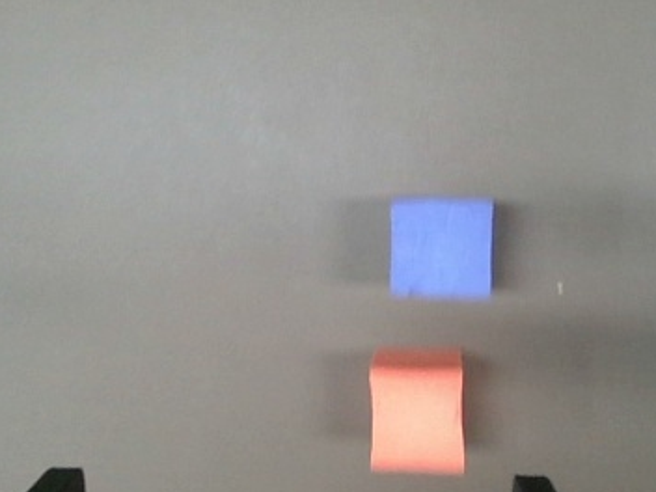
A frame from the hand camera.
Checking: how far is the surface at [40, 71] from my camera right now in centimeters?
Depth: 52.8 centimeters.
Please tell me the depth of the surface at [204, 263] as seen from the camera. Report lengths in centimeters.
I'd say 52.3 centimeters.
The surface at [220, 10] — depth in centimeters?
Roughly 50.3 centimeters.
